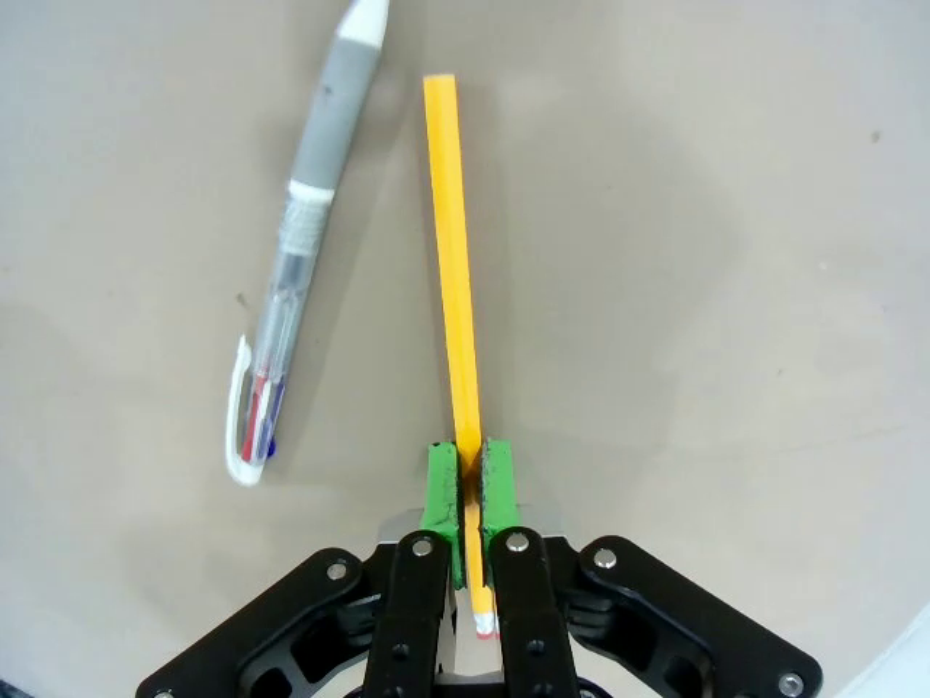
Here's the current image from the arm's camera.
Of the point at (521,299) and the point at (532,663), the point at (532,663) is higher.
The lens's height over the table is 12.9 cm.
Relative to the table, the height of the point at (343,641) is 6.9 cm.
